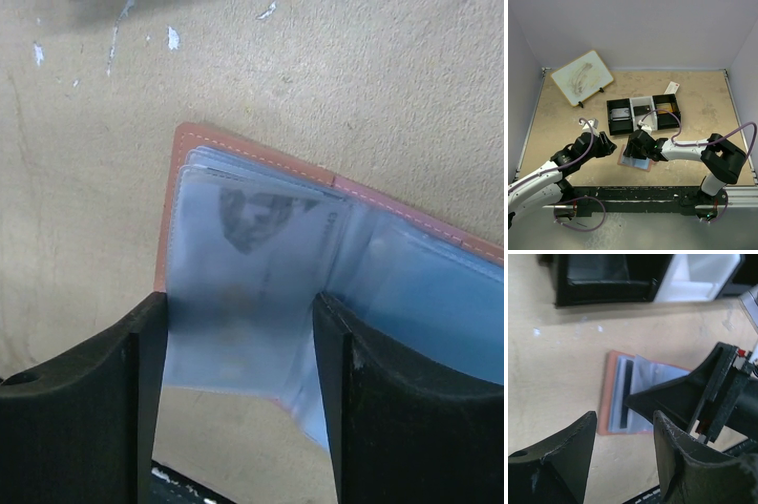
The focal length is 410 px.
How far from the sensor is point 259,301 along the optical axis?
0.15m

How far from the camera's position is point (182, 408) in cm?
21.8

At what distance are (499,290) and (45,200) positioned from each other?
200 mm

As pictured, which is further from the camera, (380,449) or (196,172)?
(196,172)

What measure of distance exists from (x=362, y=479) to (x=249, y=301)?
2.82 inches

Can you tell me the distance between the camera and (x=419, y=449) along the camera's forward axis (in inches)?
2.38

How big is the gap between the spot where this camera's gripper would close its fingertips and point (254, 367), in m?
0.03

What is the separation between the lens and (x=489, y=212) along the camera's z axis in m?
0.12

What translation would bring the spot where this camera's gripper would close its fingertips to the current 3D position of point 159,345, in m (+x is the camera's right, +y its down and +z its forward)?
(-0.025, 0.011, -0.025)

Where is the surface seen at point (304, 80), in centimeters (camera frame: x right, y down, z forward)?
(1.6, -5.3, 12.7)

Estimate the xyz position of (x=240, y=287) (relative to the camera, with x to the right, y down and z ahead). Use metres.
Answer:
(-0.004, 0.012, 0.145)

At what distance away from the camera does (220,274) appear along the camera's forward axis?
143mm

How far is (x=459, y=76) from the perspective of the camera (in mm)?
109

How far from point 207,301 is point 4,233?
158mm

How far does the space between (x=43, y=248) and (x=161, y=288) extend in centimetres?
8.1

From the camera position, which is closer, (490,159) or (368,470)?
(368,470)

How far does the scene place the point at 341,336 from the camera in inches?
4.16

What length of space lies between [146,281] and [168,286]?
55mm

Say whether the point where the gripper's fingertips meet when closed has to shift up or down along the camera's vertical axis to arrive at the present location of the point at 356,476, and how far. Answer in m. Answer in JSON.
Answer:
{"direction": "down", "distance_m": 0.033}

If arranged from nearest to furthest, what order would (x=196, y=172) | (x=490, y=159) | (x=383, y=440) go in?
(x=383, y=440), (x=490, y=159), (x=196, y=172)

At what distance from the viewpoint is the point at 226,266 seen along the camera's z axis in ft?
0.46

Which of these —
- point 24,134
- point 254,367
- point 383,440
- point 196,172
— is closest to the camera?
point 383,440

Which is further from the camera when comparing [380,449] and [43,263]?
[43,263]

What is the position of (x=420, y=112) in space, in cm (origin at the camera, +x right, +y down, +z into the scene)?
(4.7, -3.9, 11.6)

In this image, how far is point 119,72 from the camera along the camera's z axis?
158 millimetres

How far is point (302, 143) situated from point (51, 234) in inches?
5.86

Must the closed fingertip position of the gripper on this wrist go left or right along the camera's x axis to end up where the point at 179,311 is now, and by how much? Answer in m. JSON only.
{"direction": "left", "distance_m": 0.022}
